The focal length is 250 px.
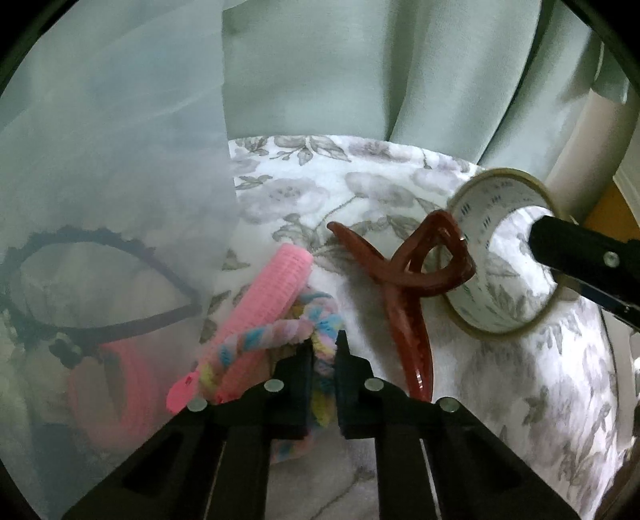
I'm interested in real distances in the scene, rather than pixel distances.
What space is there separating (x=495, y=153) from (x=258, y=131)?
267 millimetres

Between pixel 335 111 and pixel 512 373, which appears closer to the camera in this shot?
pixel 512 373

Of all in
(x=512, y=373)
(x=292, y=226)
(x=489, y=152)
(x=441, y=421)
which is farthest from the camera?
(x=489, y=152)

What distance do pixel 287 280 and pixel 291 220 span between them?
7.2cm

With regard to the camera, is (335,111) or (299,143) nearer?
(335,111)

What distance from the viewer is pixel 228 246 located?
16.4cm

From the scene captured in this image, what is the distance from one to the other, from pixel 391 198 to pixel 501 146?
0.159 m

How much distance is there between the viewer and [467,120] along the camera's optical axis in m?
0.175

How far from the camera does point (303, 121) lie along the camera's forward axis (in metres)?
0.220

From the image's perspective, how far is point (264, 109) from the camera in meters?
0.205

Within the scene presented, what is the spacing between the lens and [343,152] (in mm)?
230

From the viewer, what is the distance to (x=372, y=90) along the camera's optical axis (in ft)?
0.604

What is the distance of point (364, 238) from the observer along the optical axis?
0.170 meters

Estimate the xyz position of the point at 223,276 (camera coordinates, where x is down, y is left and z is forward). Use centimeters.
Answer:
(0.1, 6.2, 15.2)

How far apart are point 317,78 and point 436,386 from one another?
260 mm

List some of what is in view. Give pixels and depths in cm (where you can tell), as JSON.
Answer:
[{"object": "pink hair roller", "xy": [260, 308], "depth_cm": 11.4}, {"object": "pastel braided scrunchie", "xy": [276, 332], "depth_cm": 10.3}, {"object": "black headband", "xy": [92, 280]}]

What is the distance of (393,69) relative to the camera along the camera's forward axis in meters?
0.163

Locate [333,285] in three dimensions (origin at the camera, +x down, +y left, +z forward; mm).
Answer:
(6, -9, 149)
